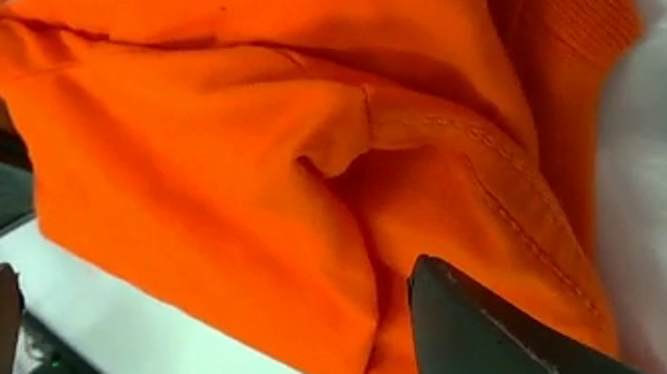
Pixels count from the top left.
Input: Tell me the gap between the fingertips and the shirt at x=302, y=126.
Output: 49 millimetres
